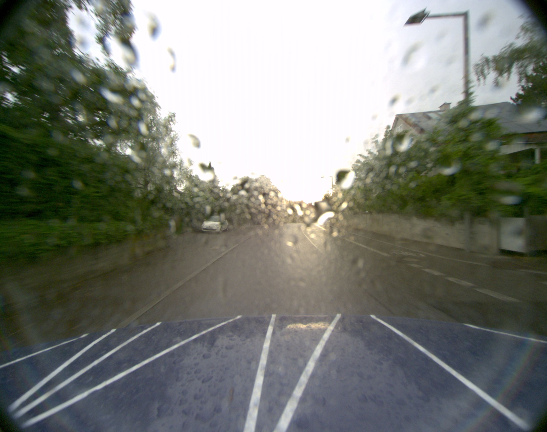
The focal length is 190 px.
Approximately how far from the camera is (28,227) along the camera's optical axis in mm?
4129

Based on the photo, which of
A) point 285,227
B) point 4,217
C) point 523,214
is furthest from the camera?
point 285,227

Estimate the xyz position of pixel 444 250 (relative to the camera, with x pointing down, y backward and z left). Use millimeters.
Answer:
(1325, -7830, -6916)

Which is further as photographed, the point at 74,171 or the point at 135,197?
the point at 135,197

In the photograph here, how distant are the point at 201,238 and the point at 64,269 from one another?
29.4 ft

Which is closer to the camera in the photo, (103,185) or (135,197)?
(103,185)

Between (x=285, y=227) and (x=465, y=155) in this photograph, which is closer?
(x=465, y=155)

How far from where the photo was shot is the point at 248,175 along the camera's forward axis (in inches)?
1899

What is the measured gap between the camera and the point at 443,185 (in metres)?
9.39

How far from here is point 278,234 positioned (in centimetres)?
1599

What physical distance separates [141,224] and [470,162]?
455 inches

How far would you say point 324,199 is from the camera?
35.0 m

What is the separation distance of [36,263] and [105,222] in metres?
2.40

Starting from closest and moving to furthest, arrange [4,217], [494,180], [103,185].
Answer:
[4,217], [103,185], [494,180]

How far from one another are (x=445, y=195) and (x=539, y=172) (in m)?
2.74

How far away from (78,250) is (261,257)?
5.19 metres

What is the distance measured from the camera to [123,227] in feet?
19.7

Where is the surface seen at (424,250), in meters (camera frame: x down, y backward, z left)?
(1.45, -8.75, -6.85)

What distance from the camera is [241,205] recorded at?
21.3 meters

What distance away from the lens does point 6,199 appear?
12.5 feet

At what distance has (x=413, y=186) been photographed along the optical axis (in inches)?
389

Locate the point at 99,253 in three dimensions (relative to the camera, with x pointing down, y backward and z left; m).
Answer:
(0.94, -5.13, 4.66)

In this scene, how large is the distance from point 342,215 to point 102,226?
76.3 ft
